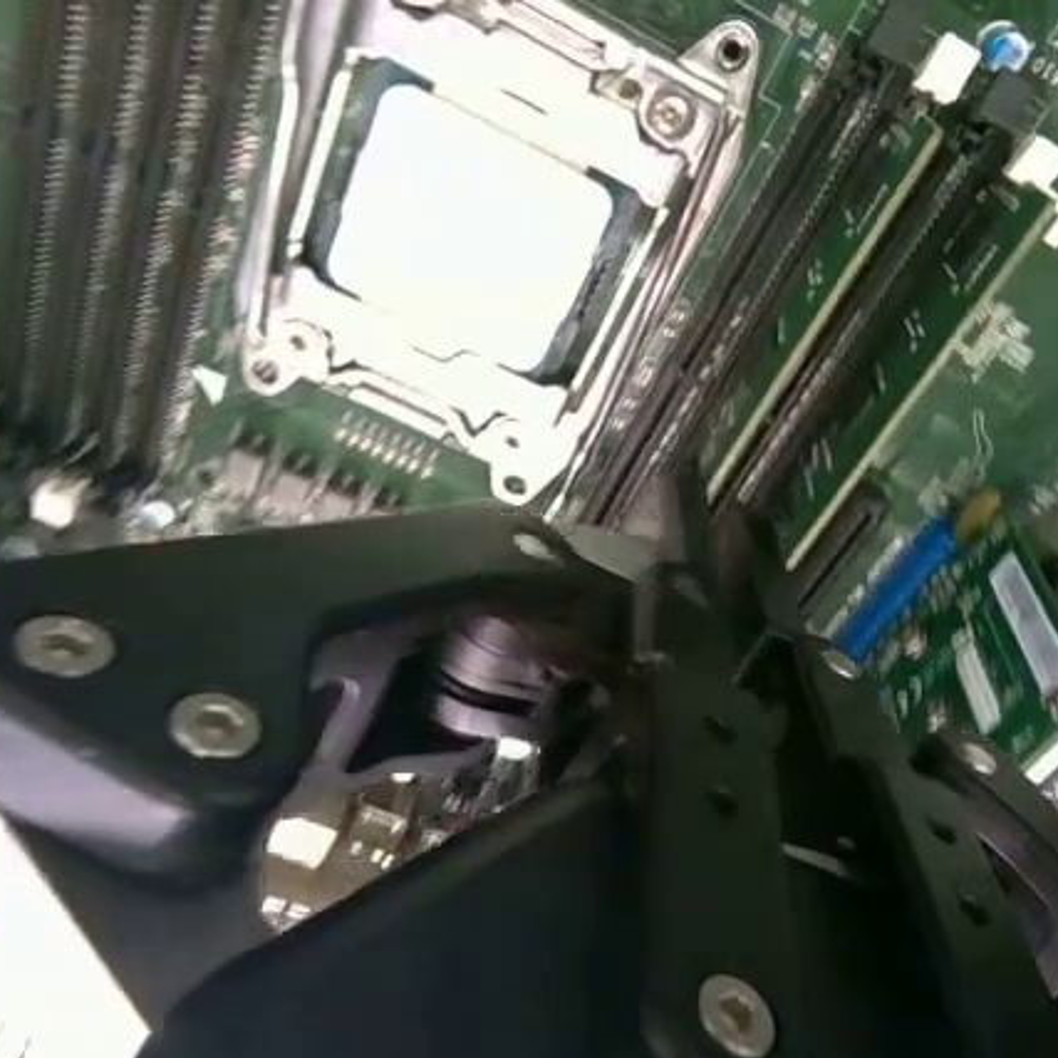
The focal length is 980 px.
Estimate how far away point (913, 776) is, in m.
0.101
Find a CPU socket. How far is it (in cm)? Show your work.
Position in the image: (516, 179)
Edges: (308, 156), (678, 279)
Size in pixels = √((678 − 308)² + (279 − 156)²) = 390 px
Real size ≈ 6.9 cm
Distance from the camera = focal length × real size ÷ size in pixels = 980 × 6.9 ÷ 390 = 17.3 cm
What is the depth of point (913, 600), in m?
0.212
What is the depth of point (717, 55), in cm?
16.3
